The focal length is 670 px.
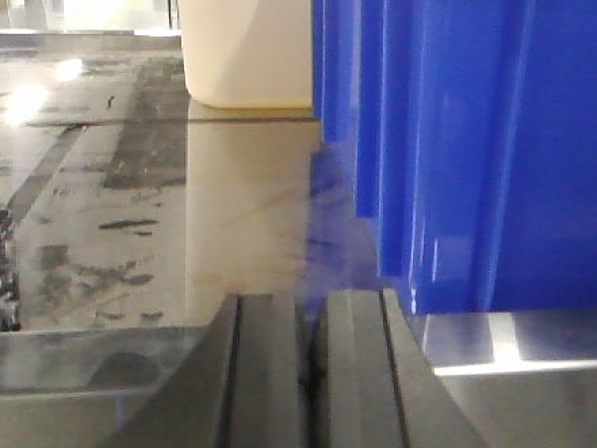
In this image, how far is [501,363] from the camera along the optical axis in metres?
0.246

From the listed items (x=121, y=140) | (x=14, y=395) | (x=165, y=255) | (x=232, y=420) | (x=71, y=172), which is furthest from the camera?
(x=121, y=140)

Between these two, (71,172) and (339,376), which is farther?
(71,172)

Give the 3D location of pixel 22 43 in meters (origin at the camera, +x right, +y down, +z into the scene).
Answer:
(-0.369, -0.241, 0.890)

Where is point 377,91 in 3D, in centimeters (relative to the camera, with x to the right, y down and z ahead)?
(3.9, -6.5, 32.5)

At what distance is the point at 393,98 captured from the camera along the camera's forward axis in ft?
0.863

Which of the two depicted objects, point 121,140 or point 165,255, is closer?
point 165,255

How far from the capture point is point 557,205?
263 millimetres

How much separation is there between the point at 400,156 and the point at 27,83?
0.541 m

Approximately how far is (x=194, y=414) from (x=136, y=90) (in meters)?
0.630

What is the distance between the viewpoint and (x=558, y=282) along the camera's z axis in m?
0.278

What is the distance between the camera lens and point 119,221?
0.387m

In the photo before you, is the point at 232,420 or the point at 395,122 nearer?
the point at 232,420

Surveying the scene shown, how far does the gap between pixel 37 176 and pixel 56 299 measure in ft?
0.553

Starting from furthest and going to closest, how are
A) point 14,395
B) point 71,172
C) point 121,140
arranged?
point 121,140 > point 71,172 > point 14,395

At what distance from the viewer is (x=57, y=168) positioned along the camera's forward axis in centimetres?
46.8

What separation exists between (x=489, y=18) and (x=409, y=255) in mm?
102

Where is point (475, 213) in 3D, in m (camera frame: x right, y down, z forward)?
(0.069, -0.004, 0.260)

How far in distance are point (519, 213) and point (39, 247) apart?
241mm

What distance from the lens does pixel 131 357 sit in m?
0.243

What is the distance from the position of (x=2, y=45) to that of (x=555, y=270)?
2.732ft

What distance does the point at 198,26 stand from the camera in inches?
22.72

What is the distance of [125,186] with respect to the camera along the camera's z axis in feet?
1.434
